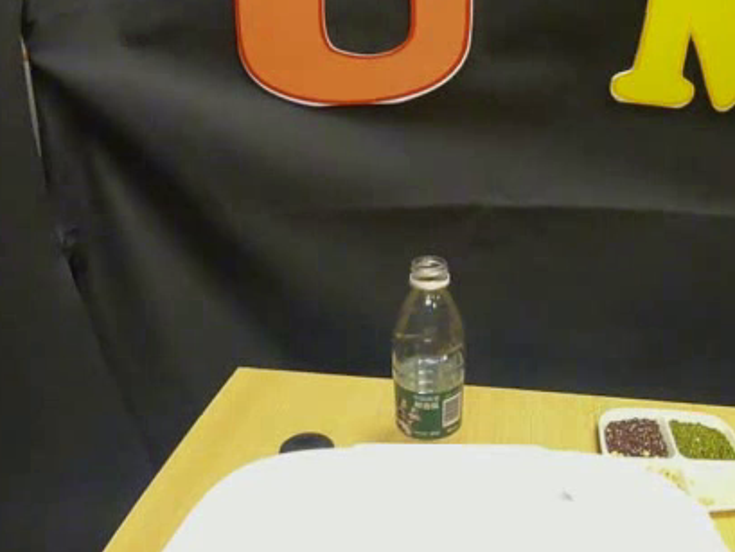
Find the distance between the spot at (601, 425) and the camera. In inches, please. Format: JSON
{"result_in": 20.2}

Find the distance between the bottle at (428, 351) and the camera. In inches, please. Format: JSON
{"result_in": 16.7}

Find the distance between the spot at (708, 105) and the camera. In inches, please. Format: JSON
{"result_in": 22.3}

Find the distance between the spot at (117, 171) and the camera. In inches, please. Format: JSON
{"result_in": 26.9}

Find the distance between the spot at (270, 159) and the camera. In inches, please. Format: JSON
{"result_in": 26.1}

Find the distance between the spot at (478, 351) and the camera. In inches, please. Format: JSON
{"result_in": 28.7}

